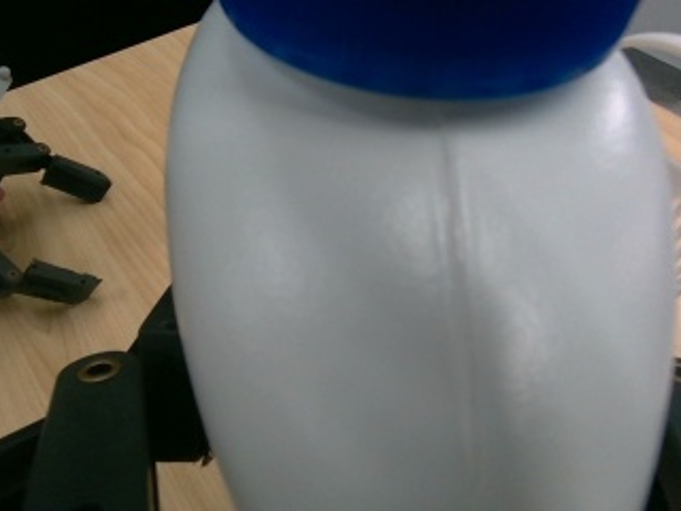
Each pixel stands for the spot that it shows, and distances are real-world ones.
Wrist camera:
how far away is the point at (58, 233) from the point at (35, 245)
0.017 metres.
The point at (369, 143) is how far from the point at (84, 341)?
0.264 metres.
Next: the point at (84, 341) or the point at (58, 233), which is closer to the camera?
The point at (84, 341).
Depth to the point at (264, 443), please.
0.060 metres.
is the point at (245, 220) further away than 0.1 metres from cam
No.
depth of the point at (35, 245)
0.305 metres.
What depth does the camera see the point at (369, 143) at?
0.065 metres.
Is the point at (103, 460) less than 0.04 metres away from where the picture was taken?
No.
